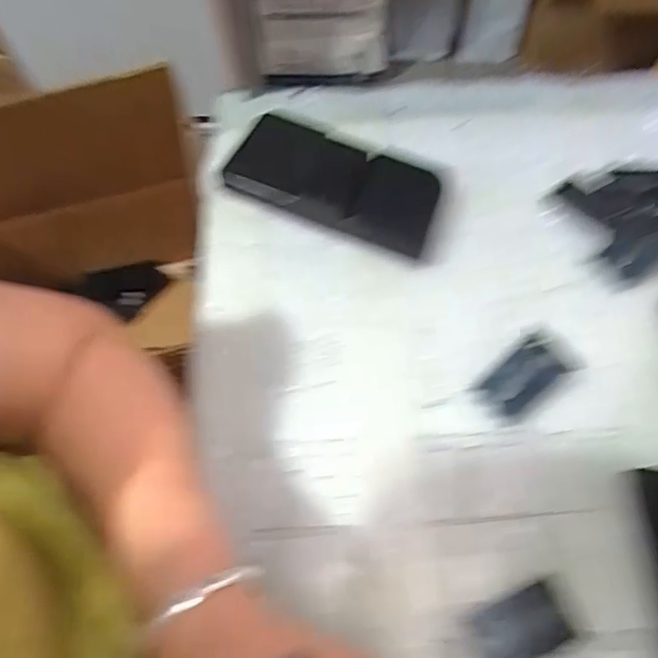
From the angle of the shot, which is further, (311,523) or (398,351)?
(398,351)

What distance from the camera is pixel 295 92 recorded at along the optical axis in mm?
457

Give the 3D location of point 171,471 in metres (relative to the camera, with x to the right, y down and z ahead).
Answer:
(-0.070, 0.064, 0.239)

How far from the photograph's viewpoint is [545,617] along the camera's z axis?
0.279m

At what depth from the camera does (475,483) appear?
1.025ft

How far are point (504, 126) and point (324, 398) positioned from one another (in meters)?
0.264

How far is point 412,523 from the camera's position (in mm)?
305

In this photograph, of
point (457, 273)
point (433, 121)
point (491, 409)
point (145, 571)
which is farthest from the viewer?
point (433, 121)

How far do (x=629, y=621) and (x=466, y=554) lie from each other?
89 mm

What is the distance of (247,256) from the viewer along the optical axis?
390mm

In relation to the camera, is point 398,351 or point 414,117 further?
point 414,117

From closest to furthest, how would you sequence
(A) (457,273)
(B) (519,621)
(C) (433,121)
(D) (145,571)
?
(D) (145,571)
(B) (519,621)
(A) (457,273)
(C) (433,121)

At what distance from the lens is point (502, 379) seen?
1.081ft

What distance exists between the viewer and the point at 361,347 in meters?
0.354

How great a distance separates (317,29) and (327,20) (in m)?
0.036

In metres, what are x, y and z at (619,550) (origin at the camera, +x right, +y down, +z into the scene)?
(0.162, 0.124, 0.286)

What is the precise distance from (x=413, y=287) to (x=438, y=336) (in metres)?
0.039

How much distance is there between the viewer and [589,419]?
1.060ft

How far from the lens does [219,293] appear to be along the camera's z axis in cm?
37.7

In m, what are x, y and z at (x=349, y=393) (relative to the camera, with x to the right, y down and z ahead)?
(0.013, 0.042, 0.341)

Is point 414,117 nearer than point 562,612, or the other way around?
point 562,612

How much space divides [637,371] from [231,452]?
0.873 ft

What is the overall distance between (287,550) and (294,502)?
0.085 ft
